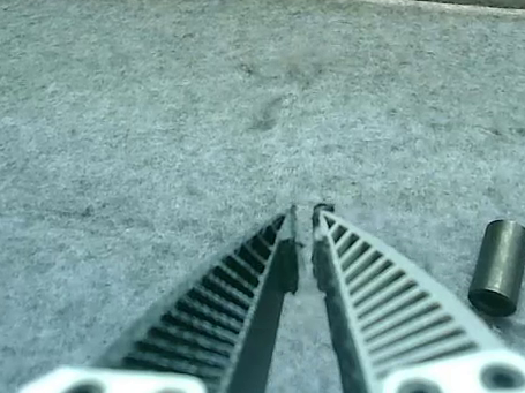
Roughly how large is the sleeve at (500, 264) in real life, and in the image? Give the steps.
Real size ≈ 3.9 cm
Endpoints: (488, 315), (512, 221)
Size in pixels = √((512 - 488)² + (315 - 221)²) = 97 px
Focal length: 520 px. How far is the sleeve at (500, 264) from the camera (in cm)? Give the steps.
Depth = focal length · real size / size in pixels = 520 · 3.9 / 97 = 20.9 cm
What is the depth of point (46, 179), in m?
0.245
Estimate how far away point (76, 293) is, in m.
0.206
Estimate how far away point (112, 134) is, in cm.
26.5
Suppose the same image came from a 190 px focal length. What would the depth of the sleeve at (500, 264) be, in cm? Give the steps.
Depth = focal length · real size / size in pixels = 190 · 3.9 / 97 = 7.6 cm
